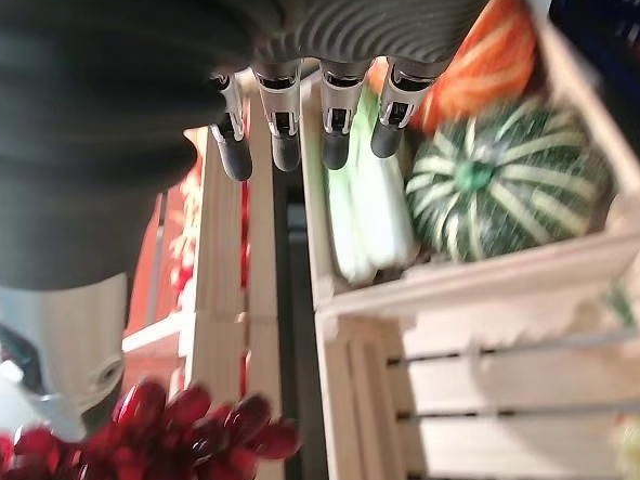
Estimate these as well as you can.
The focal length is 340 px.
For this image, is the point at (x=86, y=243) less than 150 mm away from the camera? Return JSON. Answer: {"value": true}
For this image, determine the depth of the point at (x=292, y=99). (Unit: millimetres) A rough figure will do. Return JSON. Answer: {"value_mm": 153}
Which one's nearer, the point at (x=226, y=143) or the point at (x=320, y=262)? Return JSON. Answer: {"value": "point at (x=226, y=143)"}
Say the depth of the point at (x=223, y=152). (Unit: millimetres) A rough figure will do. Return JSON. Answer: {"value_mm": 164}
Camera distance of the point at (x=467, y=203) in millimetres? A rough figure will do. Return JSON. Answer: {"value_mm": 413}
please estimate depth for the point at (x=438, y=28)
(Unit: millimetres) A rough figure will do. Return JSON. Answer: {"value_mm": 82}
Quick check: how far is the point at (x=320, y=262) from the point at (x=226, y=143) in millimetres? A rough figure will do. Return JSON. Answer: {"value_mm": 384}
